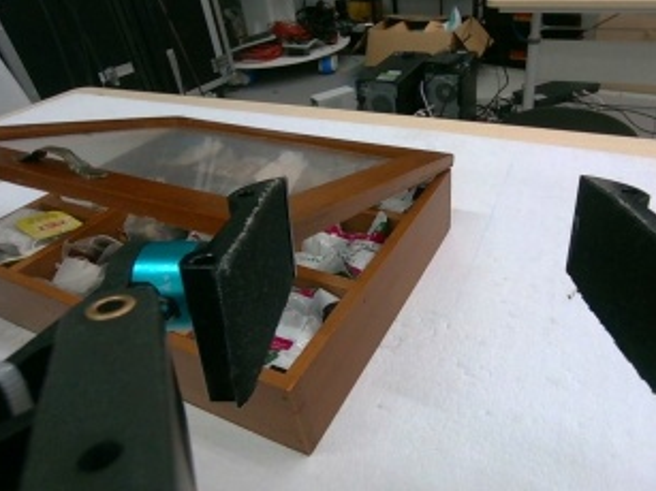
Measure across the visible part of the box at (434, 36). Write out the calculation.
Physical span ~ 65.0 cm
Edges: (368, 42), (486, 33)
Apparent span = sqrt((486 - 368)**2 + (42 - 33)**2) = 118 px
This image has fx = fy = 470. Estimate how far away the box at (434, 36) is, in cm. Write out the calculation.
Distance from the camera = focal length * physical span / apparent span = 470 * 65.0 / 118 = 258.9 cm
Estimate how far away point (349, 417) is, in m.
0.229
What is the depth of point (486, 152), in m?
0.452
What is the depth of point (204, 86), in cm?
257.6
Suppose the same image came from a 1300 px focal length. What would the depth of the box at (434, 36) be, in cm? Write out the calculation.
Distance from the camera = focal length * physical span / apparent span = 1300 * 65.0 / 118 = 716.1 cm
